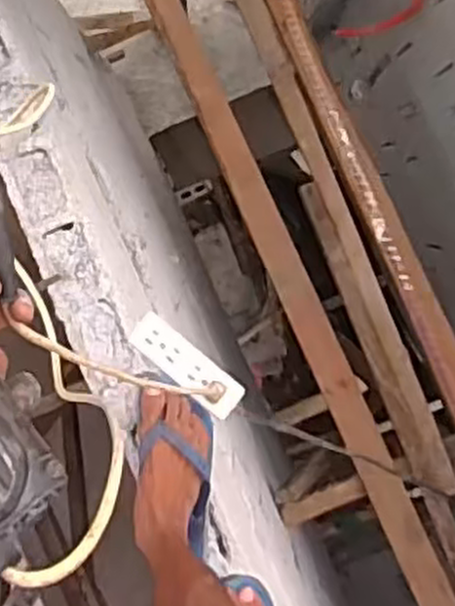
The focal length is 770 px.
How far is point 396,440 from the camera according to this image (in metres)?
1.90

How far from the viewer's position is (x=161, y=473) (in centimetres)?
105.0

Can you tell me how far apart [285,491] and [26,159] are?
1.22 metres

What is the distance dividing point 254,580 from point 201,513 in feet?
0.42

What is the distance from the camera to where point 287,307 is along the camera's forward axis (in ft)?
6.19

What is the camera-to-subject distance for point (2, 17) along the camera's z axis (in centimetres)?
101.1

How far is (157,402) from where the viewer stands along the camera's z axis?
107.1cm

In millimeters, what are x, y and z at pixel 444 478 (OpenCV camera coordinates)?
(471, 374, 1917)

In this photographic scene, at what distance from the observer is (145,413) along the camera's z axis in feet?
3.52

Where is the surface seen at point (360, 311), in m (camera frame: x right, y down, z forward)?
(0.300, 0.009, 1.888)

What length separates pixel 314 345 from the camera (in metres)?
1.88

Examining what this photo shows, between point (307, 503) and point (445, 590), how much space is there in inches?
13.23

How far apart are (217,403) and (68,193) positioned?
1.183 feet

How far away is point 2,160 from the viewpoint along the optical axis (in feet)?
3.41

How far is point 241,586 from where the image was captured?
1.12m

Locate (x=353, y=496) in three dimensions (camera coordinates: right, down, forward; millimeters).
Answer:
(275, 428, 1952)
